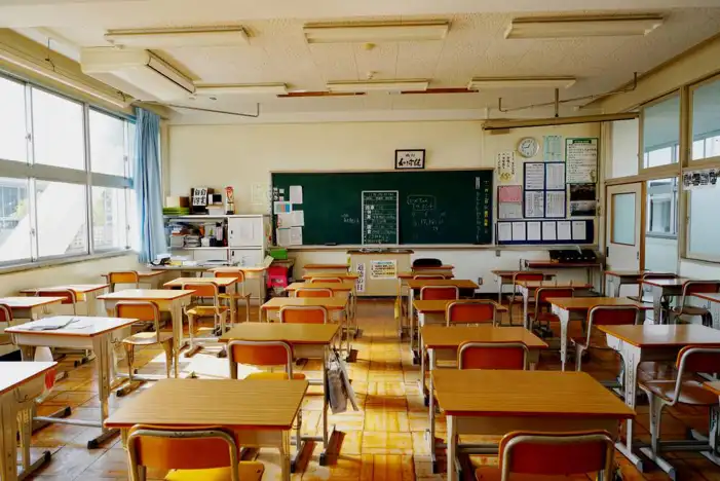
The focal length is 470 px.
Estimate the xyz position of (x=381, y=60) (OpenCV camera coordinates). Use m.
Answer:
(0.24, -2.03, 5.28)

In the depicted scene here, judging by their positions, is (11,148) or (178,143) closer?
(11,148)

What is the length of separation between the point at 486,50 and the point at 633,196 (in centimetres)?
352

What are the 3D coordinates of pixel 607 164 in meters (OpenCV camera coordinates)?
(4.00, -1.22, 7.58)

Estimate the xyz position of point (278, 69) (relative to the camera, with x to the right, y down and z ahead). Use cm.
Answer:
(-97, -205, 561)

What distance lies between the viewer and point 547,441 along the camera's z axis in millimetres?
1376

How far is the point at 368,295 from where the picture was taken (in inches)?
297

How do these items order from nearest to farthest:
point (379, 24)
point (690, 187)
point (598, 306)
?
1. point (598, 306)
2. point (379, 24)
3. point (690, 187)

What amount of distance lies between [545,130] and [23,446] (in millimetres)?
7783

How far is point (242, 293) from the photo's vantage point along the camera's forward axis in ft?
23.8

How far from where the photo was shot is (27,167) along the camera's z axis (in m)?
4.94

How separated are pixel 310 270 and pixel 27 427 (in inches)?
173

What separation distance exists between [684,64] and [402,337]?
4.58 m

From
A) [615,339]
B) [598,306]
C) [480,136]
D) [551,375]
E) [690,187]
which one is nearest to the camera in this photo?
[551,375]

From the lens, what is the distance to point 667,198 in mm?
6262

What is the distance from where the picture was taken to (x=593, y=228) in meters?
7.88

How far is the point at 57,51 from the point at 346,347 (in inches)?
179

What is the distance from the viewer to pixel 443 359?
277 centimetres

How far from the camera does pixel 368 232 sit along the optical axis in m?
8.00

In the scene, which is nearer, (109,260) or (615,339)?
(615,339)

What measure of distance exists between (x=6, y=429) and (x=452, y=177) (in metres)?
6.88

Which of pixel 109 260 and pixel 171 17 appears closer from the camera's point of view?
pixel 171 17

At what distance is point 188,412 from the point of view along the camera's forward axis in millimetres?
1691
